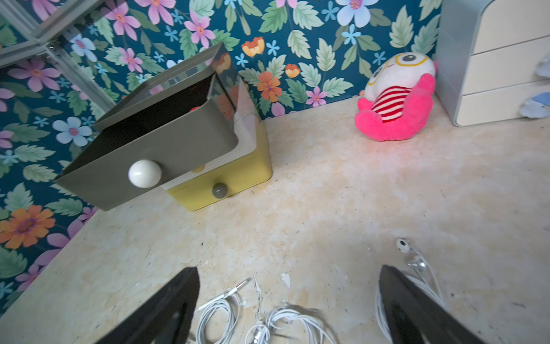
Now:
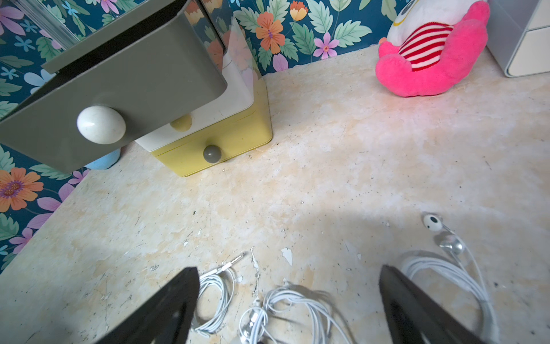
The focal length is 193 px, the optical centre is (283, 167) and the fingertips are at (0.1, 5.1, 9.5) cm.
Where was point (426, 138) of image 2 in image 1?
[397, 175]
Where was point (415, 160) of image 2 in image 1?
[389, 194]
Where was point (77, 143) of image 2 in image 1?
[122, 187]
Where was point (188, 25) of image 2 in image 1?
[214, 105]
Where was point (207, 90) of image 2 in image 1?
[223, 146]
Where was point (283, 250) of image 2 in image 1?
[282, 274]
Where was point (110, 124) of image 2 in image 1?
[152, 173]
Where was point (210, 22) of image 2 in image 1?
[219, 81]
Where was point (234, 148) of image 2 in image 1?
[238, 184]
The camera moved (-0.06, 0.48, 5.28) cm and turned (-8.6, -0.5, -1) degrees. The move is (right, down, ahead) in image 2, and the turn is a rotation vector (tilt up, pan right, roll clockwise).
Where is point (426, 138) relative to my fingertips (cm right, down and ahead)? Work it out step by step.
Match in image 1: (397, 175)
Lens distortion: small
Corrected for the turn = (397, 175) rotated by (8.6, 0.5, 1) degrees = (400, 148)
Parallax in x = 400 - 426 = -26 px
Pixels from centre = 400 - 283 = 117 px
Depth = (focal length · move right - pixels from centre · move ahead) / parallax = (193 · (-0.06) - 117 · 5.28) / (-26) = (-11.58 - 617.76) / (-26) = -629.34 / (-26) = 24.2 cm
Right of the camera ≈ 17.9 cm
Down from the camera ≈ -3.4 cm
Offset = (right, down, depth) - fingertips = (17.9, -3.4, 24.2) - (0.1, 5.1, 9.5) = (17.8, -8.5, 14.7) cm
Between the fingers? no
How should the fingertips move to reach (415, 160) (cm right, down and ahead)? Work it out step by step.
Match in image 1: (389, 194)
Lens distortion: small
Corrected for the turn = (389, 194) rotated by (8.6, 0.5, 1) degrees = (390, 167)
Parallax in x = 390 - 415 = -25 px
Pixels from centre = 390 - 283 = 107 px
Depth = (focal length · move right - pixels from centre · move ahead) / parallax = (193 · (-0.06) - 107 · 5.28) / (-25) = (-11.58 - 564.96) / (-25) = -576.54 / (-25) = 23.1 cm
Right of the camera = (x - centre x) · depth / focal length = (415 - 283) · 23.1 / 193 = 15.8 cm
Down from the camera = (y - centre y) · depth / focal length = (160 - 167) · 23.1 / 193 = -0.8 cm
Offset = (right, down, depth) - fingertips = (15.8, -0.8, 23.1) - (0.1, 5.1, 9.5) = (15.7, -5.9, 13.6) cm
Between the fingers? no
